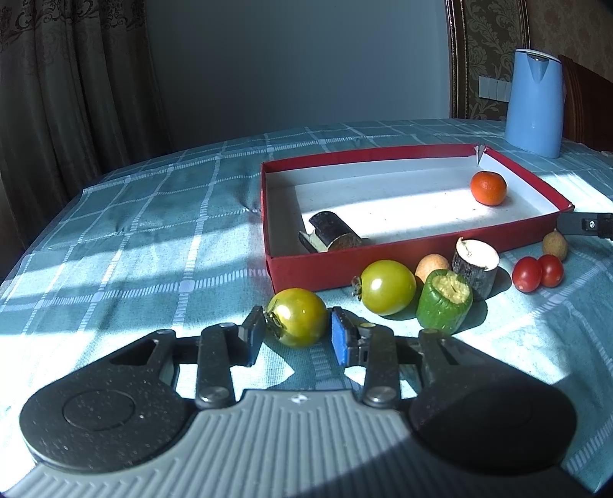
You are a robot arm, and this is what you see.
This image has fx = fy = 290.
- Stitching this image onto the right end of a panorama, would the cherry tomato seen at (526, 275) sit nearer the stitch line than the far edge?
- no
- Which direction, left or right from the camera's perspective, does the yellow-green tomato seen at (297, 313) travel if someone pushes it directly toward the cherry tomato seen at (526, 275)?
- right
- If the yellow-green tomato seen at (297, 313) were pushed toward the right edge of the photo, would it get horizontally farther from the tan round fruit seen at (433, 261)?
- no
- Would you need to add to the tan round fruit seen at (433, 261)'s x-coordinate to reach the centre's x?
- no
